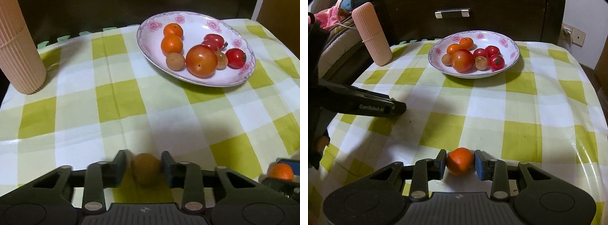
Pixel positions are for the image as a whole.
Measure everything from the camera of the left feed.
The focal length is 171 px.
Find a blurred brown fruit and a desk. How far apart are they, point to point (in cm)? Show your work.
Blurred brown fruit: pixel (145, 171), depth ≈ 15.3 cm
Desk: pixel (123, 108), depth ≈ 20.4 cm
Difference in the image plane ≈ 6.7 cm
Depth difference = 20.4 − 15.3 = 5.1 cm
Straight-line distance = √(difference in the image plane² + depth difference²) = √(6.7² + 5.1²) = 8.4 cm
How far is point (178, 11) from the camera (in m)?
0.269
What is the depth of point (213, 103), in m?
0.211
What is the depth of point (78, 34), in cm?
29.0
